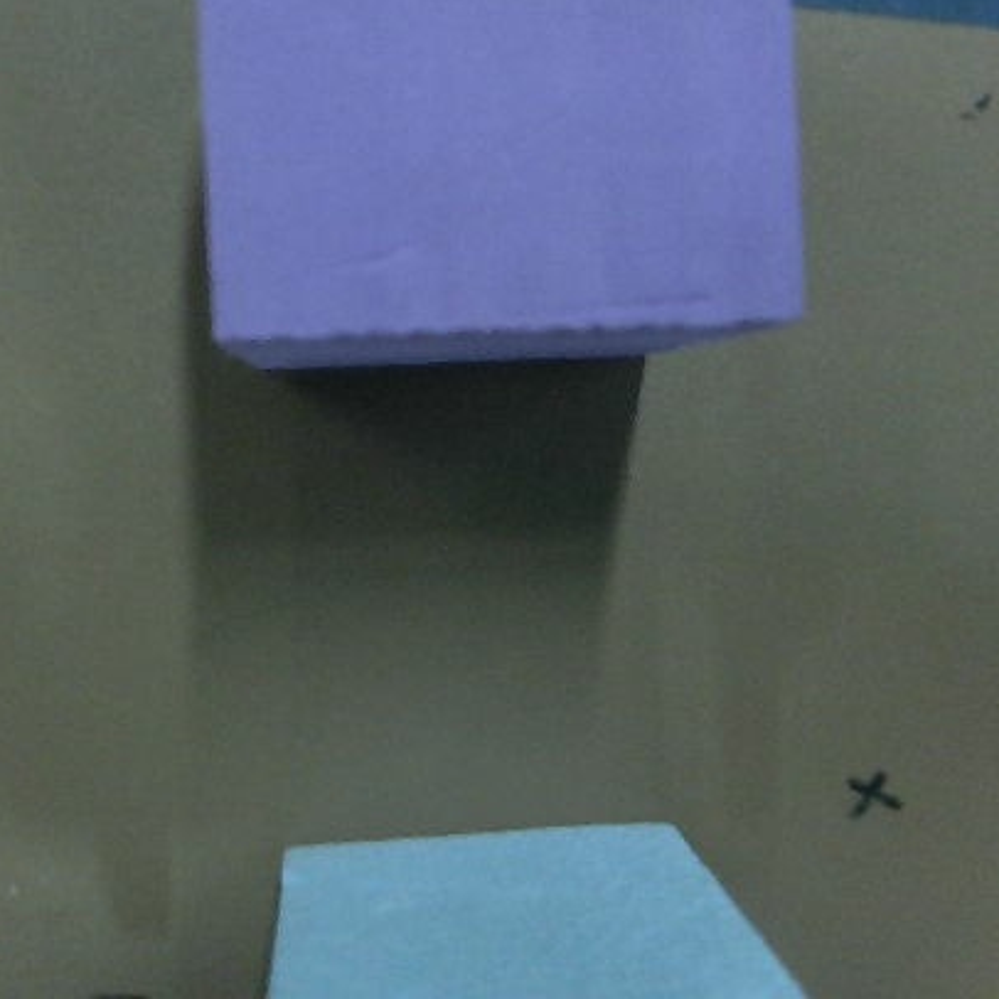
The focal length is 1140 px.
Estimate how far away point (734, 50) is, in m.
0.117
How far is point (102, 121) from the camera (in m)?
0.174
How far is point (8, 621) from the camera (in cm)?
17.4
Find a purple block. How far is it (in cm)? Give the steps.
Pixel: (498, 65)
Opposite edges: (206, 94), (794, 73)
Apparent size = √((794 - 206)² + (94 - 73)²) = 588 px
Real size ≈ 6.0 cm
Depth = focal length × real size / apparent size = 1140 × 6.0 / 588 = 11.6 cm
